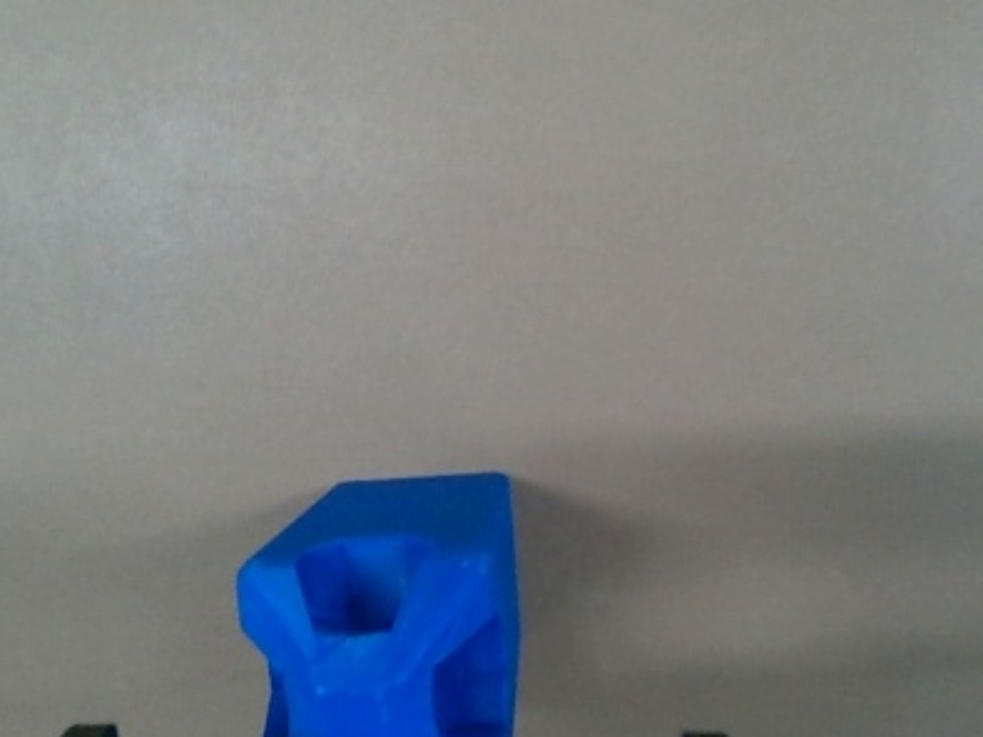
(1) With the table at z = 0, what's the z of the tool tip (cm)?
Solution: The drop is 9.2 centimeters.
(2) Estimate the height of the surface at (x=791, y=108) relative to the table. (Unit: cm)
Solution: Its height is 0.0 centimeters.
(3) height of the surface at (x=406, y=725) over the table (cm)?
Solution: It's 9.0 centimeters up.
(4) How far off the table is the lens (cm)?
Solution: It's 24.1 centimeters up.
